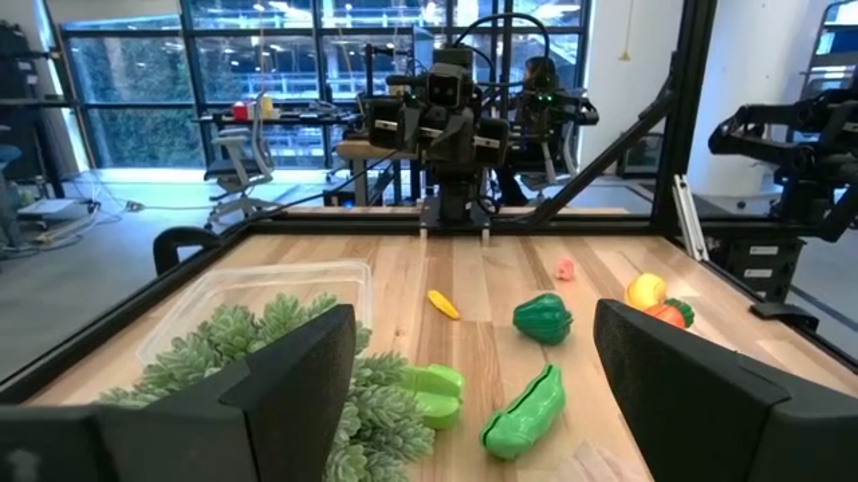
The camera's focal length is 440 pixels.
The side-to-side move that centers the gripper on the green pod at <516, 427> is 4.6 centimeters to the right.
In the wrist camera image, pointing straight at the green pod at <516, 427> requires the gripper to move down.
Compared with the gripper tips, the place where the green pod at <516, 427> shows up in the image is lower.
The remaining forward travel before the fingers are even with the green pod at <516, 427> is 13.9 centimeters.
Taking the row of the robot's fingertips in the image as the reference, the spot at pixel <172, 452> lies below it.
